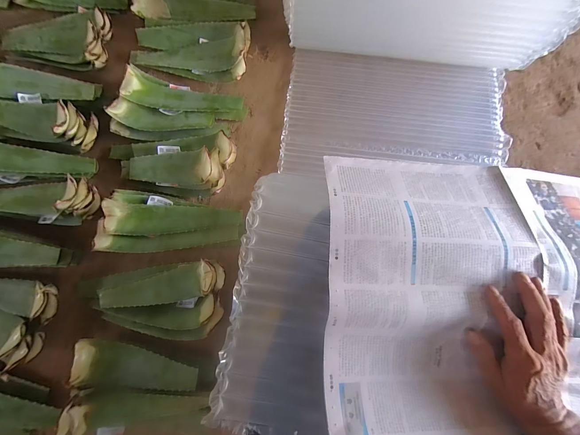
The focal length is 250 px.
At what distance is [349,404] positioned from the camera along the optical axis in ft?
0.99

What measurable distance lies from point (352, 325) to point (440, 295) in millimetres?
117

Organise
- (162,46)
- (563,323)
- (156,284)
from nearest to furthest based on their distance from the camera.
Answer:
(563,323) → (156,284) → (162,46)

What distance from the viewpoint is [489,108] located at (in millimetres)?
927

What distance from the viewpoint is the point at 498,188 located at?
0.38 m

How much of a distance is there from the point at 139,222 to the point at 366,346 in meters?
0.73

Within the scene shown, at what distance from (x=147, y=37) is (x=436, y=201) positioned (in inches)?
44.02

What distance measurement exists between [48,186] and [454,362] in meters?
1.11

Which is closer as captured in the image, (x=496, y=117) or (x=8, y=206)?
(x=8, y=206)

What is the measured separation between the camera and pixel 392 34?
1010mm

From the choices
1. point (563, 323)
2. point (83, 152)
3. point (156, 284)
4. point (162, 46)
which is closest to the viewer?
point (563, 323)

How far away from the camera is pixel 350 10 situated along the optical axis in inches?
38.91

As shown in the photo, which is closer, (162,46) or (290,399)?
(290,399)

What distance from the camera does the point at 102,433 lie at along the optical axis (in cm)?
71.4

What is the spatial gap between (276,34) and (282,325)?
109.7 cm

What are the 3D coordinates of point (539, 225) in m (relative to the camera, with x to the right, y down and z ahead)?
(0.346, 0.011, 0.353)

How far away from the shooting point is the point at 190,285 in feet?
2.61

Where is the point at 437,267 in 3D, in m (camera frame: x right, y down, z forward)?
(0.184, 0.063, 0.319)

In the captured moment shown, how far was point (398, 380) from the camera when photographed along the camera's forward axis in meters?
0.32

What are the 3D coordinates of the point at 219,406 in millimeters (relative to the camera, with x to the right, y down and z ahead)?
(-83, 221, 297)

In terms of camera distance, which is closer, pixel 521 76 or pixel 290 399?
pixel 290 399

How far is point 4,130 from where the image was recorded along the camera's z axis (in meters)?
0.87

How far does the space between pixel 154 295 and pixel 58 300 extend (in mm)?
308
